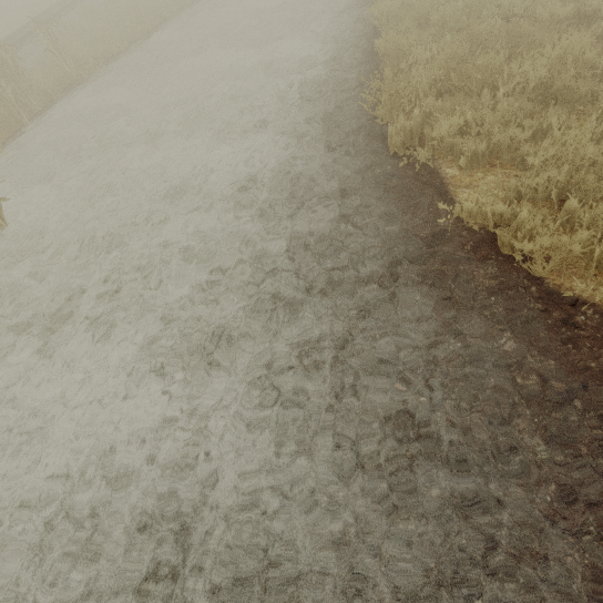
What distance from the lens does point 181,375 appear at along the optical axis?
3.98 metres

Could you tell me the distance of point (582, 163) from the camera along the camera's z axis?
361cm

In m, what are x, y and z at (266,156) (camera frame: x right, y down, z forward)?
(-0.62, -2.56, 6.47)

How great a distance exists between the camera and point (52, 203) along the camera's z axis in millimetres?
7600

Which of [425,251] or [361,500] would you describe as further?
[425,251]

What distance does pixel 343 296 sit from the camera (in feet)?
13.3

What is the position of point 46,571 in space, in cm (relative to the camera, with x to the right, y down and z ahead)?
(-226, 240, 303)

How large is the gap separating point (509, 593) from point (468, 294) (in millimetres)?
2454

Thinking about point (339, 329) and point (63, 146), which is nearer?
point (339, 329)

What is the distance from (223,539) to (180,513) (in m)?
0.49

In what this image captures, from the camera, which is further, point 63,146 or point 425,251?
point 63,146

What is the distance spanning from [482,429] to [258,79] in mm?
9239

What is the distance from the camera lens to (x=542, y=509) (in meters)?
2.41

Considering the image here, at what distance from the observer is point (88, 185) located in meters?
7.71

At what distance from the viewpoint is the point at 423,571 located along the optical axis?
2370 millimetres

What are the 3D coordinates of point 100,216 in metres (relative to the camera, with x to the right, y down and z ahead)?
(-3.76, -1.57, 6.74)

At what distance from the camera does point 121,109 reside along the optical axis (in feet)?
33.5

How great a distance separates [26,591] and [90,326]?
2.95 m

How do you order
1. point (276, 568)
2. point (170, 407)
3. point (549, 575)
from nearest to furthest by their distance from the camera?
point (549, 575), point (276, 568), point (170, 407)

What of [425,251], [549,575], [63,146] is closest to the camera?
[549,575]

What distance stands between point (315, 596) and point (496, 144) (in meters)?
5.18

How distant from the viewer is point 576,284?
133 inches

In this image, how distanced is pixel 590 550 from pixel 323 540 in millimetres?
1778
